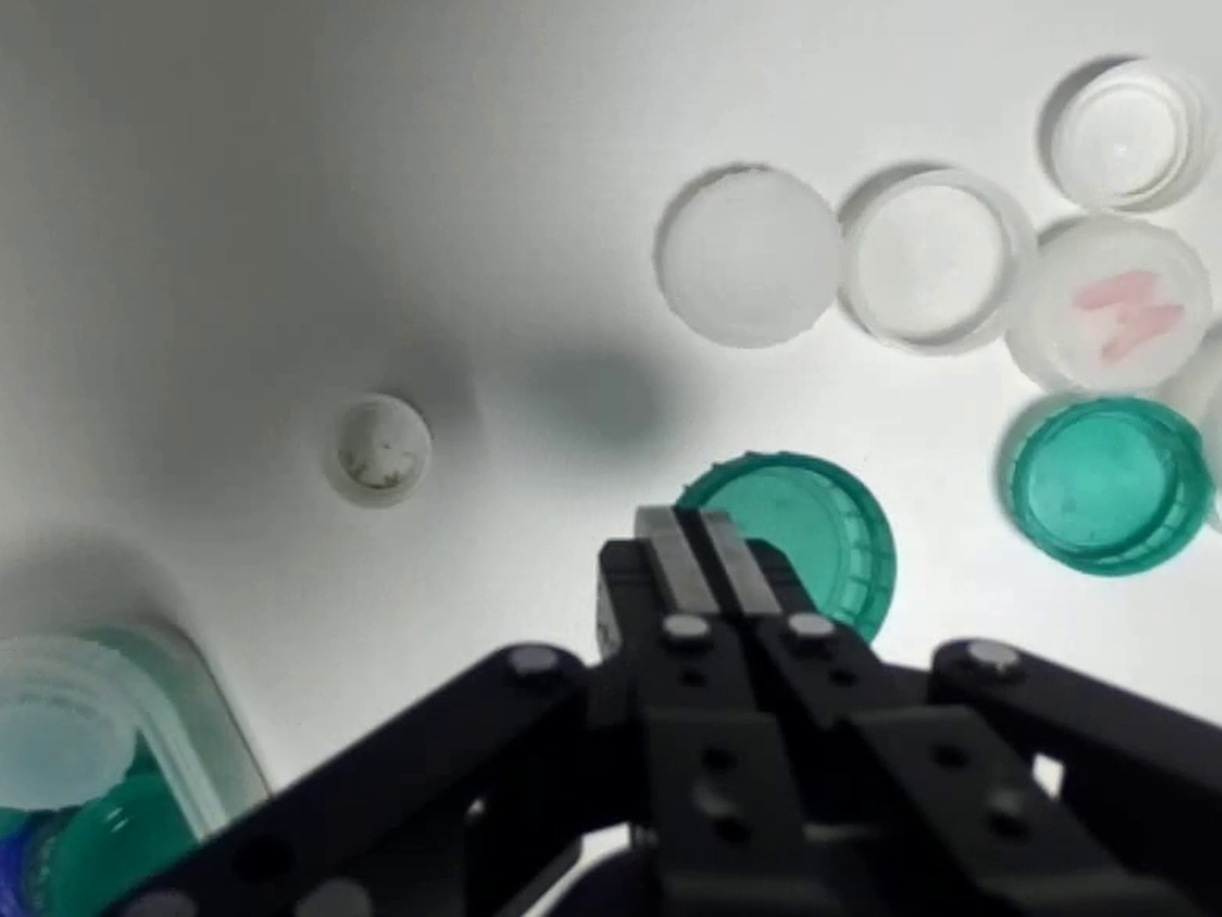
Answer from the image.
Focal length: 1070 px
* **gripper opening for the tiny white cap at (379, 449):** 2.5 centimeters
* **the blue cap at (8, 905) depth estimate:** 26.3 centimeters
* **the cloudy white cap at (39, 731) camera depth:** 22.6 centimeters
